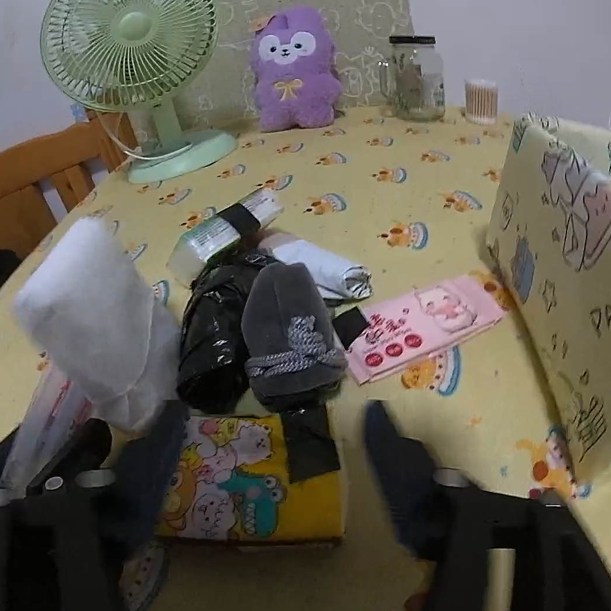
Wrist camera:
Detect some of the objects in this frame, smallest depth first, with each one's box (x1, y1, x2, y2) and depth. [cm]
- yellow cartoon box: [156, 416, 345, 544]; 11.5 cm
- gray velvet pouch: [242, 264, 346, 412]; 13.6 cm
- black plastic bag: [177, 251, 280, 414]; 15.6 cm
- pink tissue packet: [346, 276, 504, 385]; 17.2 cm
- white cloth roll: [259, 232, 373, 300]; 19.6 cm
- glass mason jar: [379, 36, 445, 121]; 43.0 cm
- purple plush toy: [250, 6, 342, 132]; 44.7 cm

